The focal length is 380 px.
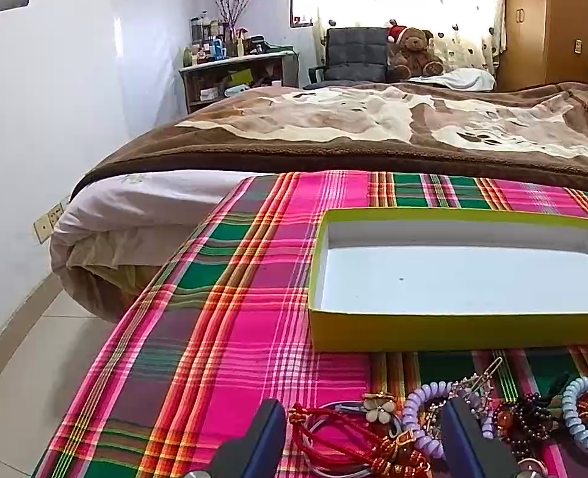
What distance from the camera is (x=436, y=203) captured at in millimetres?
417

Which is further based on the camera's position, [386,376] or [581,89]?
[581,89]

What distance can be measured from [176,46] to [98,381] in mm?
2563

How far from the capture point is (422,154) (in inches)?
24.33

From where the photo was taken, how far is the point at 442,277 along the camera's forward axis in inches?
11.24

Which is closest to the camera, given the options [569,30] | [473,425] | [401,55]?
[473,425]

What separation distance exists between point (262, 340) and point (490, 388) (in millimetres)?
150

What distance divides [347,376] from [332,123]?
93.0cm

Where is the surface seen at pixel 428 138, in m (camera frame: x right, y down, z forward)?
(0.323, -0.262, 0.875)

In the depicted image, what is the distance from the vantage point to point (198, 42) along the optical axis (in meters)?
2.435

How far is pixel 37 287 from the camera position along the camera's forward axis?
1.230 metres

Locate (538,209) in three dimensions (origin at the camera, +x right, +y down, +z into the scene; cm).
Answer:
(29.5, -4.9, 39.2)

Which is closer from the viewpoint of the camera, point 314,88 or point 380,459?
point 380,459

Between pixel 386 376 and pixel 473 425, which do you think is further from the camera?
pixel 386 376

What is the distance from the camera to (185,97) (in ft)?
7.975

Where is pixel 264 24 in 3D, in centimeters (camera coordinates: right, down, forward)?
(-28.8, -161.6, 249.2)

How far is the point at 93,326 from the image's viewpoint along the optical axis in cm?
112.4

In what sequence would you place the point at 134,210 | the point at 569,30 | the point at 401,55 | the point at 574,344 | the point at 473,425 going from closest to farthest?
the point at 473,425
the point at 574,344
the point at 134,210
the point at 569,30
the point at 401,55

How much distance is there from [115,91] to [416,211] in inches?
74.78

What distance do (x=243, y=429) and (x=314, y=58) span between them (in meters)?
2.782

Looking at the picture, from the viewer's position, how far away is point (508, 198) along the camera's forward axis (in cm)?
42.0

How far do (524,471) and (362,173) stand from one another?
1.549 ft

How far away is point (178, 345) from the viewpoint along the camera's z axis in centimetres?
25.2
